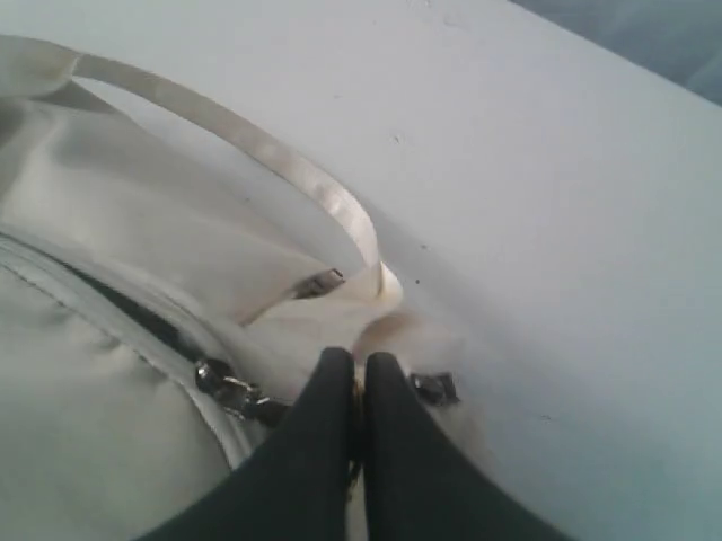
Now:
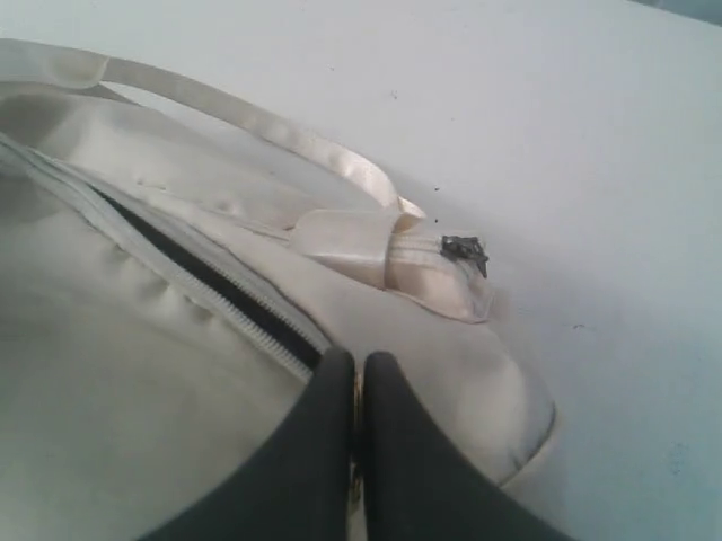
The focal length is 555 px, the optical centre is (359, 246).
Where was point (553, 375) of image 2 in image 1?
[506, 470]
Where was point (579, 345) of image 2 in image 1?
[538, 440]
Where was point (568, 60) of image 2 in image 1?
[575, 124]
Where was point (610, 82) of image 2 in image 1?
[615, 157]
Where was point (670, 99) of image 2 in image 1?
[673, 187]
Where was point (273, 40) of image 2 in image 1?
[261, 43]
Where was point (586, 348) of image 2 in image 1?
[544, 445]
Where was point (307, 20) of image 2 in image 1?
[302, 28]
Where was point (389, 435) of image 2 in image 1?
on the gripper
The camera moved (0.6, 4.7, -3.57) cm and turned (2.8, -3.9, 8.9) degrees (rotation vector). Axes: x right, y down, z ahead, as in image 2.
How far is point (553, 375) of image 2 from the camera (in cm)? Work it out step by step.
Same point in image 1: (506, 470)
Lens distortion: small
Corrected for the turn = (506, 470) rotated by (-2.8, 3.9, -8.9) degrees = (587, 478)
Parallax in y = 478 - 375 = 103 px
Pixels from centre = 478 - 246 = 232 px
Depth = (focal length · move down - pixels from centre · move ahead) / parallax = (555 · 4.7 - 232 · (-3.57)) / 103 = (2608.5 - (-828.24)) / 103 = 3436.74 / 103 = 33.4 cm
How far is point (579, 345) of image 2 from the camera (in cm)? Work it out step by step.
Same point in image 1: (538, 440)
Lens distortion: small
Corrected for the turn = (538, 440) rotated by (-2.8, 3.9, -8.9) degrees = (616, 442)
Parallax in y = 442 - 345 = 97 px
Pixels from centre = 442 - 246 = 196 px
Depth = (focal length · move down - pixels from centre · move ahead) / parallax = (555 · 4.7 - 196 · (-3.57)) / 97 = (2608.5 - (-699.72)) / 97 = 3308.22 / 97 = 34.1 cm
